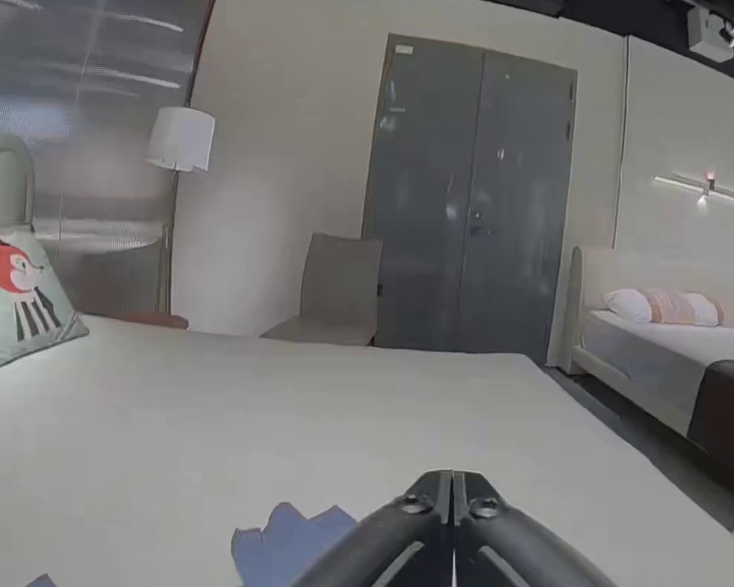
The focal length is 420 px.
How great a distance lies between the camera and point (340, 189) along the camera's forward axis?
2.833 metres

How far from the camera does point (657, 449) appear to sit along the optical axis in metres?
1.624

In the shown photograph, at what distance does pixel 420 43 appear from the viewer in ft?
8.763

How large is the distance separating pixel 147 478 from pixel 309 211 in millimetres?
2451

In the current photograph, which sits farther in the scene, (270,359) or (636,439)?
(636,439)

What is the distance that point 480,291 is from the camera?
9.523ft

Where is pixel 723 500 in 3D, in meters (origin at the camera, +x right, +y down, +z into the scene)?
(1.362, 0.857, 1.129)

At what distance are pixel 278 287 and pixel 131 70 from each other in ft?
5.540

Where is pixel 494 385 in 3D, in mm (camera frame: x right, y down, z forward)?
(327, 245, 1055)

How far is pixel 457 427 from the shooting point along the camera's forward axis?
80.6 cm

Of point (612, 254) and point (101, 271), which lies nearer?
point (101, 271)

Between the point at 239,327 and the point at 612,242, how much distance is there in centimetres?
282.4

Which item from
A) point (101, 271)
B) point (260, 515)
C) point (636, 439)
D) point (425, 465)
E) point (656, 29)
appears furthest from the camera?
point (656, 29)

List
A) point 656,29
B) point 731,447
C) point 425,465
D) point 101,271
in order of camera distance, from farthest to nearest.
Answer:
point 656,29
point 101,271
point 731,447
point 425,465

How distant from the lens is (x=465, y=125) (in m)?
2.744

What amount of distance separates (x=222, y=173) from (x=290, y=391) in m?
2.324

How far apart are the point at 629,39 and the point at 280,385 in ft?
11.668

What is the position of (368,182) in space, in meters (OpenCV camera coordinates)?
(-0.005, -0.748, 2.822)

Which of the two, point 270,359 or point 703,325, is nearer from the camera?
point 270,359

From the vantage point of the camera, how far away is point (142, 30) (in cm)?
197.2

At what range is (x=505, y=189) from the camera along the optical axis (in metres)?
2.795

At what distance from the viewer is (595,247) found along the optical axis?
281.4cm

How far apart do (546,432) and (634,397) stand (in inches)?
61.25
